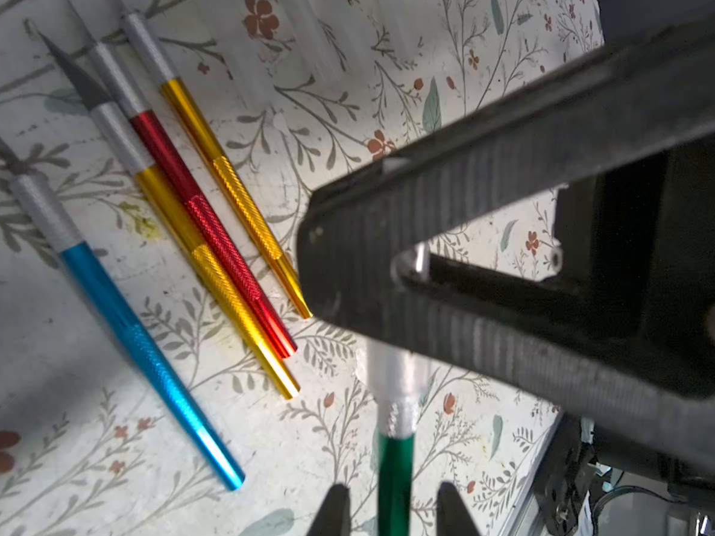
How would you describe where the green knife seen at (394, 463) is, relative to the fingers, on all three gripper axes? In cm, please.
0.1 cm right, 2.0 cm up and 0.6 cm back in the hand's frame.
